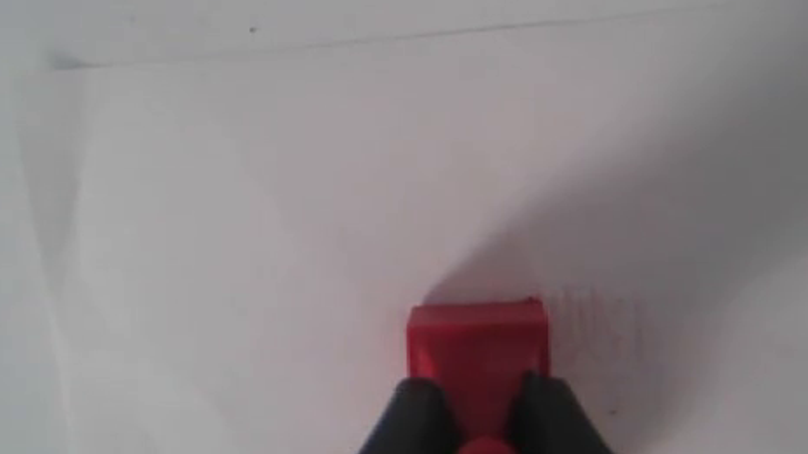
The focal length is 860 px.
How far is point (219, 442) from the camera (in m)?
0.130
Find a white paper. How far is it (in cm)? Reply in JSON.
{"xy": [280, 269], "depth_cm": 12.6}
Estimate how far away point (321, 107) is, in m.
0.123
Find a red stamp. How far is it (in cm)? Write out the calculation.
Position in the image: (475, 344)
Edge pixels: (409, 375), (549, 365)
Apparent span = sqrt((549 - 409)**2 + (375 - 365)**2) = 140 px
True span ~ 2.0 cm
Distance from the camera = focal length * true span / apparent span = 860 * 2.0 / 140 = 12.3 cm
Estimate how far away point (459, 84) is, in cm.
12.3
